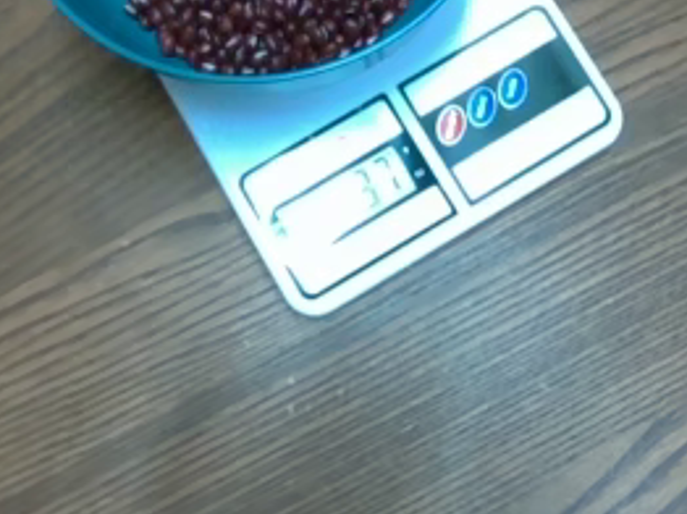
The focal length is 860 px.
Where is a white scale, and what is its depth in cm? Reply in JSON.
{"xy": [368, 161], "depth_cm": 33.5}
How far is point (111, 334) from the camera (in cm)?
34.3
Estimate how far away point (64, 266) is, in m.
0.35
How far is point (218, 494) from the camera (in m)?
0.33
